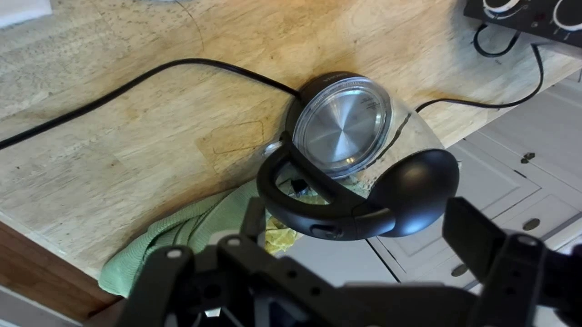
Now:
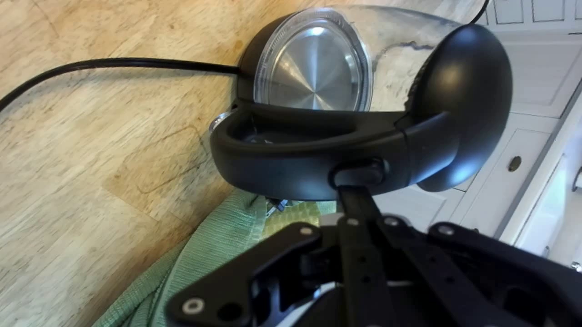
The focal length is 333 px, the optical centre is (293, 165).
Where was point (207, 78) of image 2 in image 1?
[281, 94]
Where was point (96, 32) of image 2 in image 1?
[225, 52]
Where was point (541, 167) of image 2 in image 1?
[554, 237]
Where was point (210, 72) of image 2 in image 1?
[285, 91]
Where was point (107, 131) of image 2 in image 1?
[209, 111]
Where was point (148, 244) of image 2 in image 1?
[206, 184]
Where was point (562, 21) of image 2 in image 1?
out of view
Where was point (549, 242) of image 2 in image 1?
hidden
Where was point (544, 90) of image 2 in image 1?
out of view
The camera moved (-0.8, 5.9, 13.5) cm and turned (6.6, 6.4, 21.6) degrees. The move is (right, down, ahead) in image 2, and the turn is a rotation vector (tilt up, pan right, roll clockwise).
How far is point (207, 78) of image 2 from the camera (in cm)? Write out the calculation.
Match in image 1: (281, 94)
Lens distortion: small
Corrected for the turn = (281, 94) rotated by (-6.6, -6.4, -21.6) degrees = (227, 148)
Shift in y = 148 − 78 = 70 px
Pixels from centre = 148 − 165 = -17 px
Depth = (focal length × move down − pixels from centre × move ahead) / shift = (333 × 5.9 − (-17) × 13.5) / 70 = (1964.7 − (-229.5)) / 70 = 2194.2 / 70 = 31.3 cm
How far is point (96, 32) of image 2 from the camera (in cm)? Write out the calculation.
Match in image 1: (225, 52)
Lens distortion: small
Corrected for the turn = (225, 52) rotated by (-6.6, -6.4, -21.6) degrees = (158, 129)
Shift in y = 129 − 32 = 97 px
Pixels from centre = 129 − 165 = -36 px
Depth = (focal length × move down − pixels from centre × move ahead) / shift = (333 × 5.9 − (-36) × 13.5) / 97 = (1964.7 − (-486)) / 97 = 2450.7 / 97 = 25.3 cm
